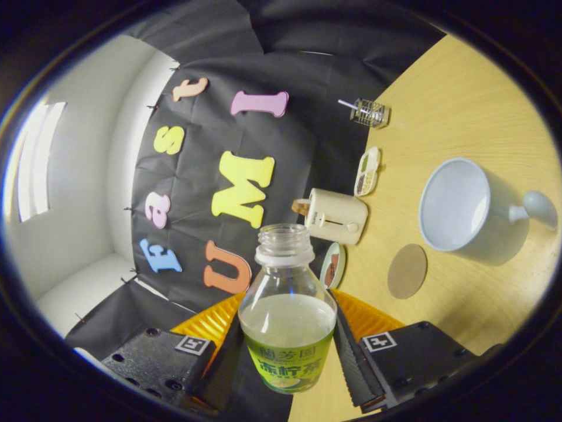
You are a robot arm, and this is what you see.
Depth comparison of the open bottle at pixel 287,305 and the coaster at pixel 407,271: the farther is the coaster.
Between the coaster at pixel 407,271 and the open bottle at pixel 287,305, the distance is twelve inches.
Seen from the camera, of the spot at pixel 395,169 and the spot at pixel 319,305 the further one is the spot at pixel 395,169.
